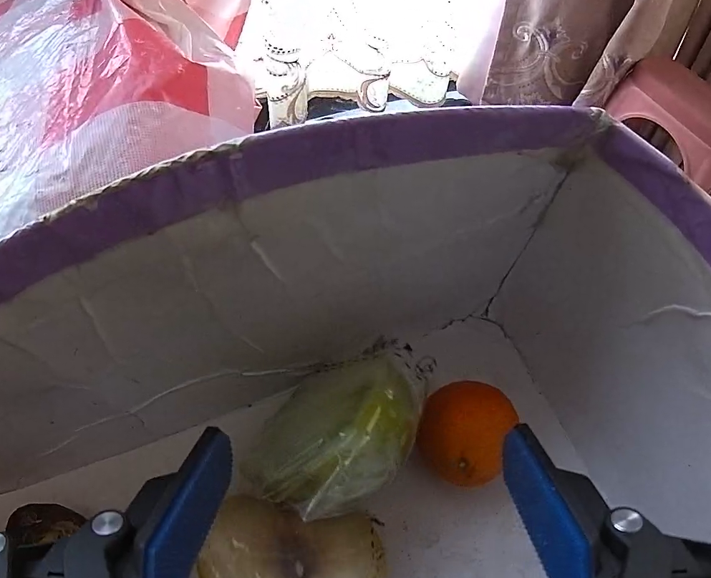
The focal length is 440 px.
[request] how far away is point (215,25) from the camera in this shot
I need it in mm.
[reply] 254 millimetres.
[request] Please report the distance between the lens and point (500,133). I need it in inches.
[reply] 4.0 inches.
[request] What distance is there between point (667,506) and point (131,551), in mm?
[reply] 173 millimetres.
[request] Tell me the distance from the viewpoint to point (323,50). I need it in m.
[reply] 0.869 metres.
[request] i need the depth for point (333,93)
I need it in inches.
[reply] 37.6 inches.
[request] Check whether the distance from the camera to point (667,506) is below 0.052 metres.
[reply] No.
